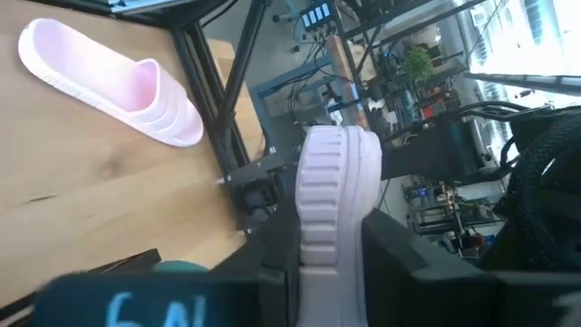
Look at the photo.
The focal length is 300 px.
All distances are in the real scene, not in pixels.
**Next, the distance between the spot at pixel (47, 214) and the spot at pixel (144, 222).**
About 0.113 metres.

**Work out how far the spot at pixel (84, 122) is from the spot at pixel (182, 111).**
About 0.130 metres.

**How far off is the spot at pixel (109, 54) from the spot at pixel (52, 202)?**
About 0.202 metres.

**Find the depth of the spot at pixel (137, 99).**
About 0.414 metres.

